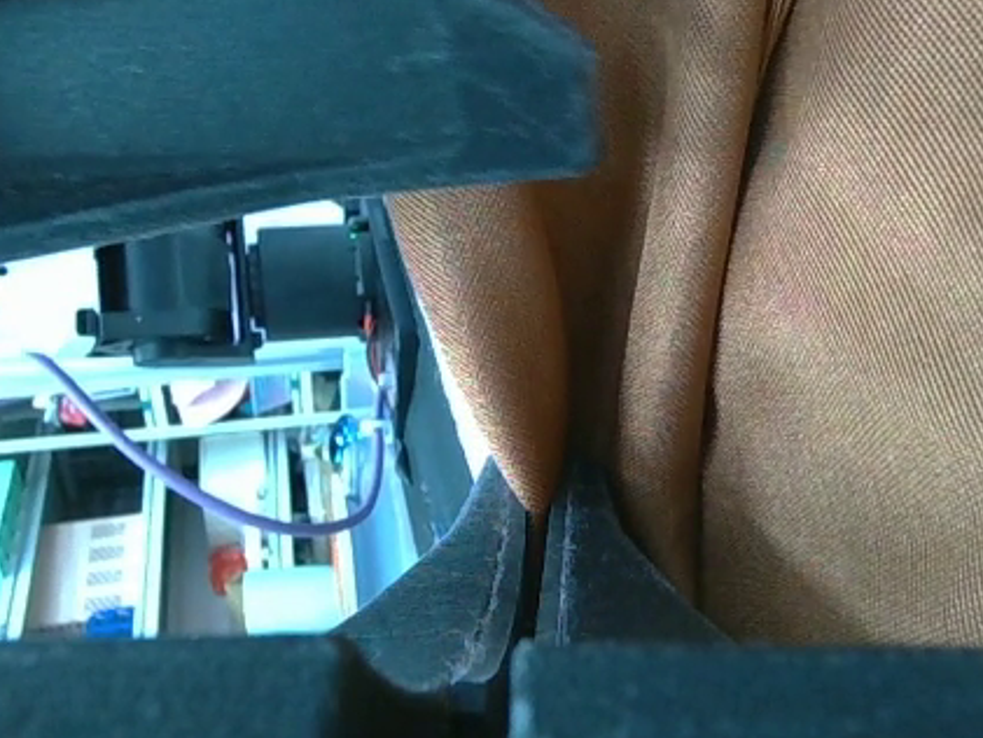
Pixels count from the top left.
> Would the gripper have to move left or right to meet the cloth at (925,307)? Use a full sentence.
Relative to the end effector, the cloth falls on the right.
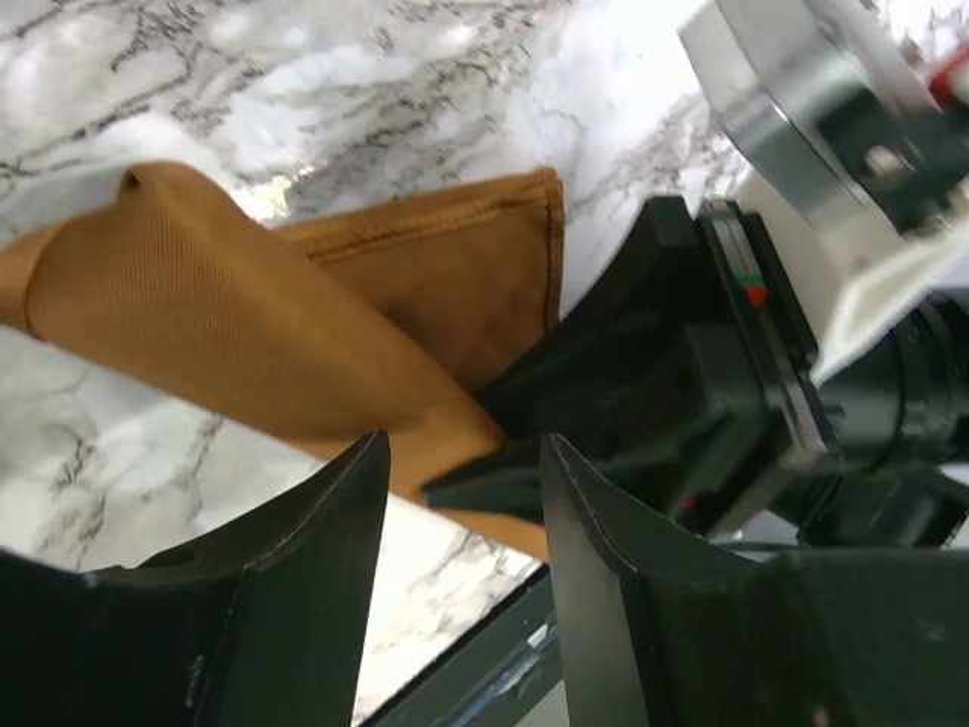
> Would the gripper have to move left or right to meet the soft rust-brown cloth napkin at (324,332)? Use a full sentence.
Relative to the end effector, the soft rust-brown cloth napkin falls on the left.
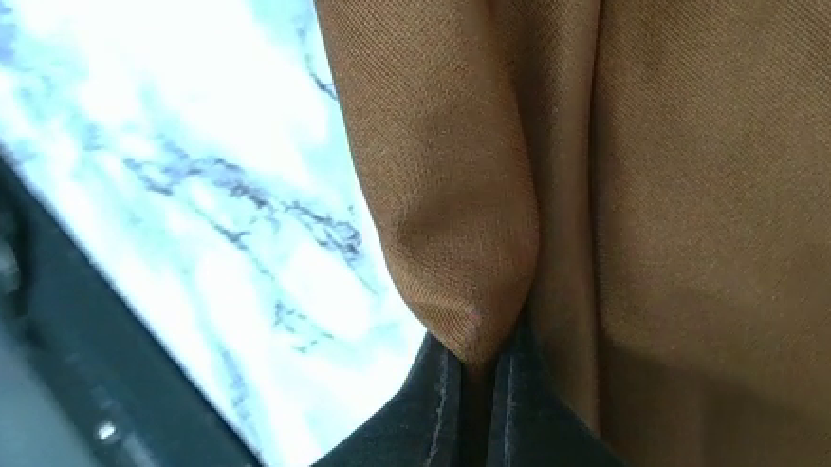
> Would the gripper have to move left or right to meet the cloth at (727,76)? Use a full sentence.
Relative to the end effector, the cloth falls on the right.
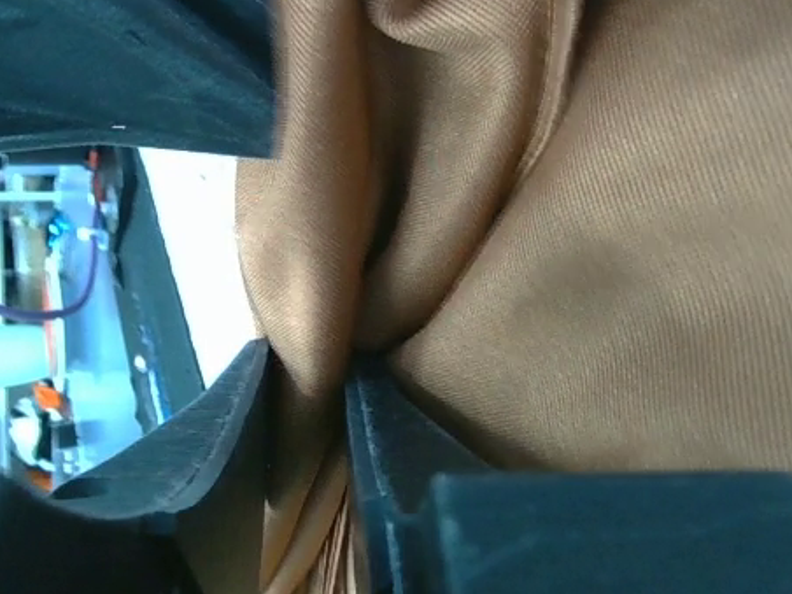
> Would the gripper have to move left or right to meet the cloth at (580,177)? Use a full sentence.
Relative to the end effector, the cloth falls on the right.
